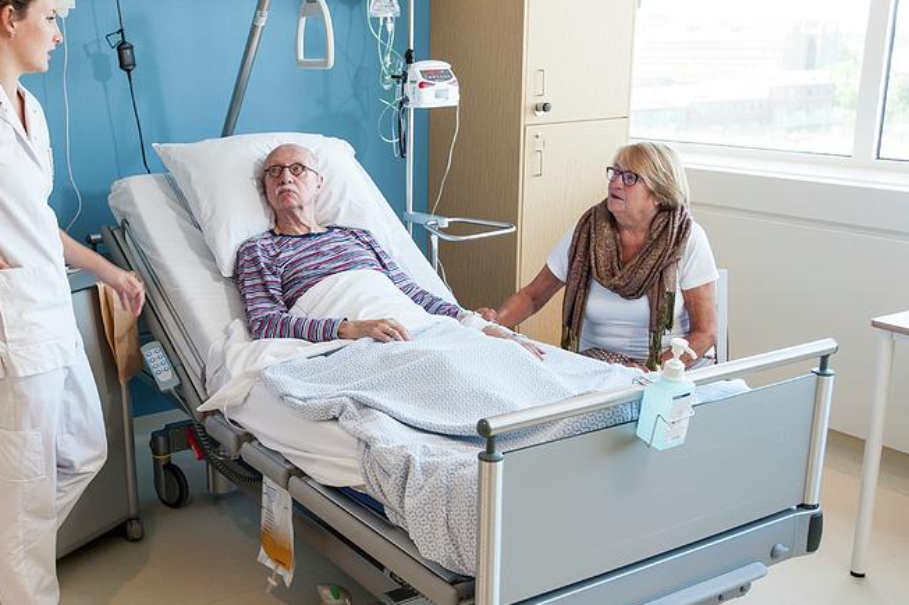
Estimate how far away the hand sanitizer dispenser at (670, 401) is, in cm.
182.7
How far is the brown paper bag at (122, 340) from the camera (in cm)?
280.3
